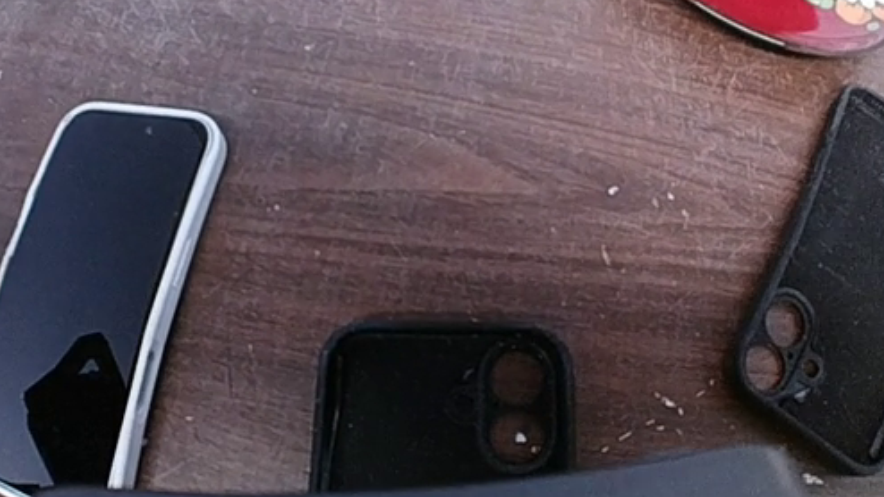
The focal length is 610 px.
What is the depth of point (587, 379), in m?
0.18
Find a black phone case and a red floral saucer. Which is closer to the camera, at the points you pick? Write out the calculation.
Black phone case: pixel (408, 406), depth ≈ 17.7 cm
Red floral saucer: pixel (838, 9), depth ≈ 22.7 cm
Compare the depths: 17.7 < 22.7
Answer: black phone case
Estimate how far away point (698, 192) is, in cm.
20.2
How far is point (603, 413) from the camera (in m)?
0.17
